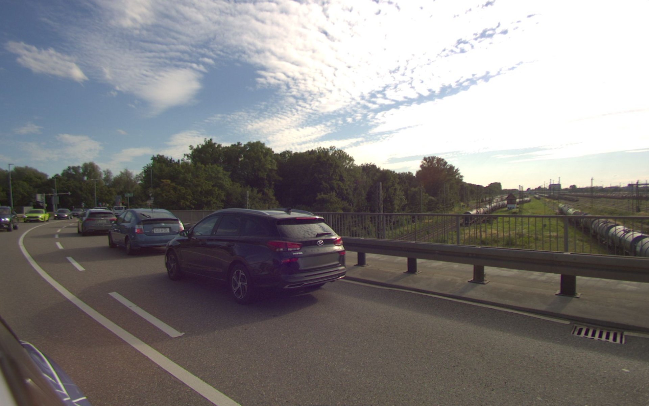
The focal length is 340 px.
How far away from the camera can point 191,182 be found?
61572mm

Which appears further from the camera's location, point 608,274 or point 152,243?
point 152,243

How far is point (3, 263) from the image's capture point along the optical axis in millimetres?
9457

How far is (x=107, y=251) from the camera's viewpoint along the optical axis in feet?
40.0

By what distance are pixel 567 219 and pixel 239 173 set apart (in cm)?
7617

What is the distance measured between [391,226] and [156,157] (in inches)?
3093

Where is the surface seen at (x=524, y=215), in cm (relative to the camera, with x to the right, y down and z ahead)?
(480, 30, 788)

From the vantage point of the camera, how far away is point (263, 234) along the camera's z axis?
506 cm

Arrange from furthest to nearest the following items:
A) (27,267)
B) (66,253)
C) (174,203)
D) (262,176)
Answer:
(262,176) → (174,203) → (66,253) → (27,267)

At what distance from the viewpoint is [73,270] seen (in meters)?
8.24

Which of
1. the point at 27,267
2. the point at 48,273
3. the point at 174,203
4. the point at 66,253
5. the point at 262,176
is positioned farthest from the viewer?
the point at 262,176

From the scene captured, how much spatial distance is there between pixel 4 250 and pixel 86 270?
693 cm

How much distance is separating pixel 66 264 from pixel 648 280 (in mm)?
12264

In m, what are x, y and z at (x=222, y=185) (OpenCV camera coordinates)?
(-18.40, -2.93, 64.31)

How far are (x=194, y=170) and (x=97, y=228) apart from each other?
49847 millimetres

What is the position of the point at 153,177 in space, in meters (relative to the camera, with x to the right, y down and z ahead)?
(-30.92, -4.38, 62.98)

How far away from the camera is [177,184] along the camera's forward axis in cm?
6002

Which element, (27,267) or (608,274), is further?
(27,267)

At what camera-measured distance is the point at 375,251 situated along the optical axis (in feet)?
23.8

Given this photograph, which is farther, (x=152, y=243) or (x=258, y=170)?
(x=258, y=170)

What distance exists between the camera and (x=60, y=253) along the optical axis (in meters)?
11.4

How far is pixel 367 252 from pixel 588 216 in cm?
467

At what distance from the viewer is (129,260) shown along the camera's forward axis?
10.1 m
